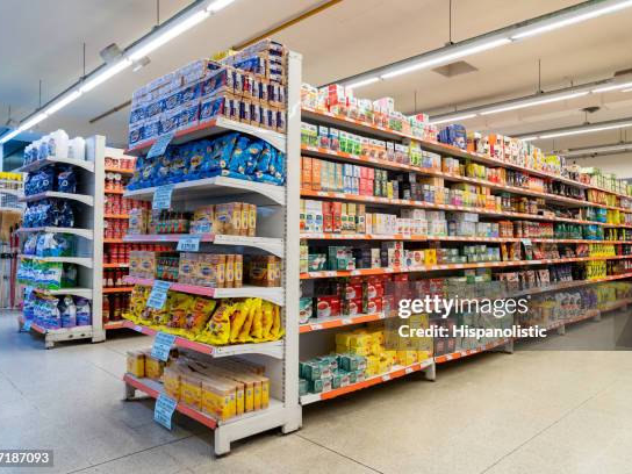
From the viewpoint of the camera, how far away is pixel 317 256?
3.43 m

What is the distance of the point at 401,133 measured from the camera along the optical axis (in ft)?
13.7

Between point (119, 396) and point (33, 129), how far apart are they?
11975mm

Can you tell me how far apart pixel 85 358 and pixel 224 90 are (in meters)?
3.62

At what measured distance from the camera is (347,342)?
12.1 ft

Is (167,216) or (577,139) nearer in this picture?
(167,216)

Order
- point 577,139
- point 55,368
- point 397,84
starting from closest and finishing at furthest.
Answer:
point 55,368, point 397,84, point 577,139

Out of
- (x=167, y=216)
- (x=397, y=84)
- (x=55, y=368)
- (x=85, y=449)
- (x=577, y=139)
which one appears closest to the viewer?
(x=85, y=449)

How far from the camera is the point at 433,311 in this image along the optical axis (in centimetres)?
451

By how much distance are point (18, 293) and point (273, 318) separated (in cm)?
762

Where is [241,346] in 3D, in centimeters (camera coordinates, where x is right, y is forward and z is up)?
(-45, 281, -66)

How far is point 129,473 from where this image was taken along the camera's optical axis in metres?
2.48

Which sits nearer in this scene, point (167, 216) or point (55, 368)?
point (167, 216)

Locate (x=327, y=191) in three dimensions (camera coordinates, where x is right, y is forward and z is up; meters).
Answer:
(0.08, 3.48, 0.34)

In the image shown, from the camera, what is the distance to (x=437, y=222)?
4.55 metres

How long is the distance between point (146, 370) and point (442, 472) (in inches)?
88.4

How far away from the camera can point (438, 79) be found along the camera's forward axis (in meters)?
9.98

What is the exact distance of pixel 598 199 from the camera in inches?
321

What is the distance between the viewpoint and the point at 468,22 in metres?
7.11

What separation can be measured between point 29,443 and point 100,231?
10.9ft

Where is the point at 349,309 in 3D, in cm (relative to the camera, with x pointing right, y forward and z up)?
(26, 363, -56)

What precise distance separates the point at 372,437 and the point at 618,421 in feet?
5.95

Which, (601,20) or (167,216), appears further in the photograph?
(601,20)
